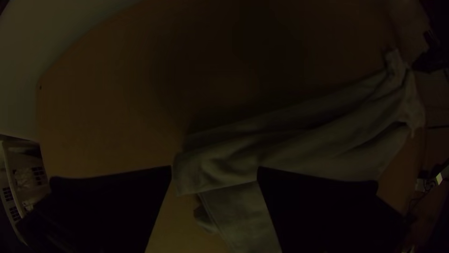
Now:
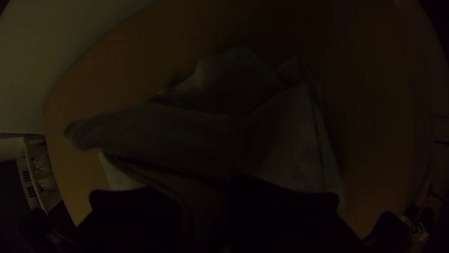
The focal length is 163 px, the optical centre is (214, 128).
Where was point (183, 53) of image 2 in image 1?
[310, 27]
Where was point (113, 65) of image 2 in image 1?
[219, 15]
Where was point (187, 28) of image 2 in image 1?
[304, 8]
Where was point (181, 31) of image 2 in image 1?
[299, 8]
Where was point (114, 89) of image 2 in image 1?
[230, 41]
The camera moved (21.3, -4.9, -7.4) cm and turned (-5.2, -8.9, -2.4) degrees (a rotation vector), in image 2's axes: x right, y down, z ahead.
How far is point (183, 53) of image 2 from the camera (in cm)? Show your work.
Same point in image 1: (310, 27)
Lens distortion: too large to triangulate
Depth ≈ 20.7 cm
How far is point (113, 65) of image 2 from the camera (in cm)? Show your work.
Same point in image 1: (219, 15)
Lens distortion: too large to triangulate
Depth ≈ 22.6 cm
